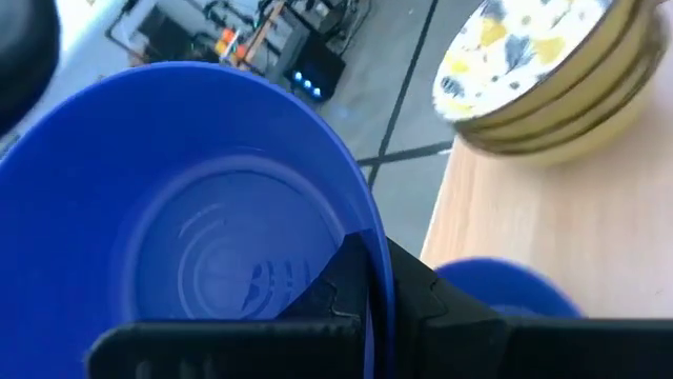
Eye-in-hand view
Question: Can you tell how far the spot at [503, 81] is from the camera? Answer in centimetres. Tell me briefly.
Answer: Estimated at 24.2 cm.

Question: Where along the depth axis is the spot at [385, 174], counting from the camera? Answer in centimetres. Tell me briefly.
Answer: It's about 209.3 cm away.

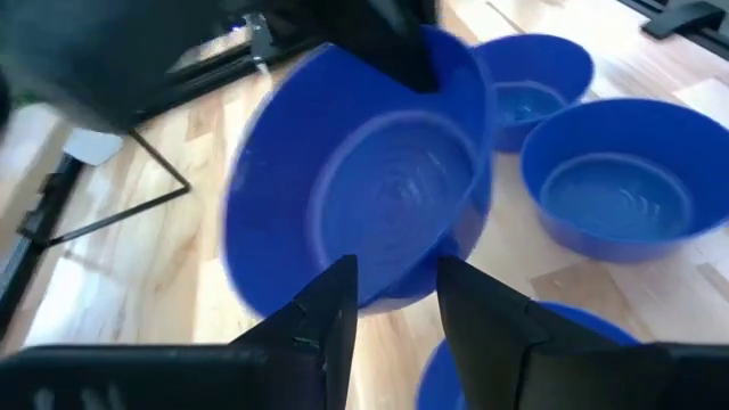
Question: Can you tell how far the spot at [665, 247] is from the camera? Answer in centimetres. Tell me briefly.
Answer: Estimated at 20.8 cm.

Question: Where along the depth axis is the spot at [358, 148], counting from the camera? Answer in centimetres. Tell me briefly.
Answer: It's about 18.1 cm away.

